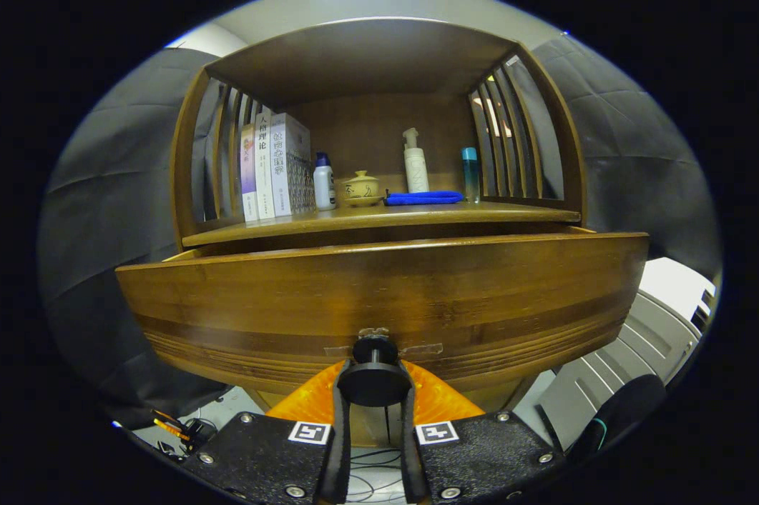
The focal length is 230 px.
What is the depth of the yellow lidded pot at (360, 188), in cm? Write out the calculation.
Physical size ≈ 8.6 cm
Opposite edges: (342, 190), (379, 187)
Size in the image = √((379 − 342)² + (190 − 187)²) = 37 px
Depth = focal length × physical size ÷ size in the image = 230 × 8.6 ÷ 37 = 53.5 cm
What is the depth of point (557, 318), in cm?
13.5
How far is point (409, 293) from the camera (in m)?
0.133
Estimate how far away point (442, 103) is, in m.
0.504
